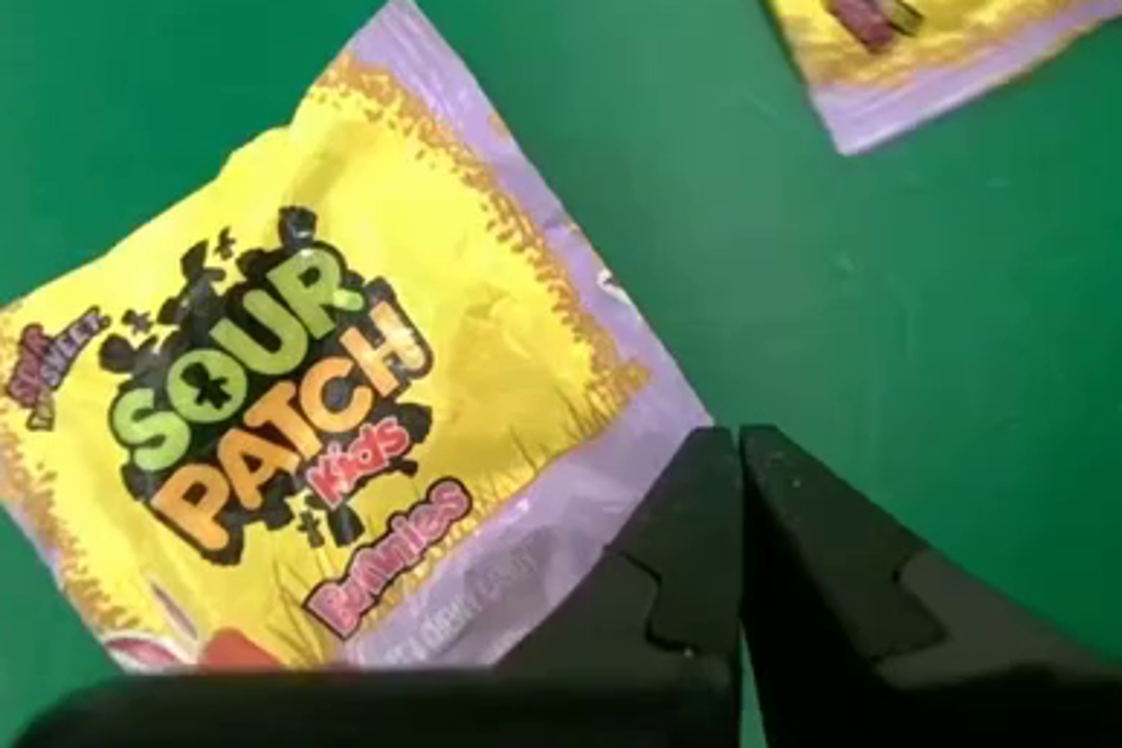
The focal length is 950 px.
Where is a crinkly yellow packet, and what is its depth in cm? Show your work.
Location: (320, 424)
Edge pixels: (77, 606), (576, 228)
Span in pixels = sqrt((576 - 77)^2 + (606 - 228)^2) = 626 px
Actual span ≈ 8.0 cm
Depth = focal length * actual span / span in pixels = 950 * 8.0 / 626 = 12.1 cm
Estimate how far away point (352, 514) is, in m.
0.116
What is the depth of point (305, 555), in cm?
11.6
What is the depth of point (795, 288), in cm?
13.2
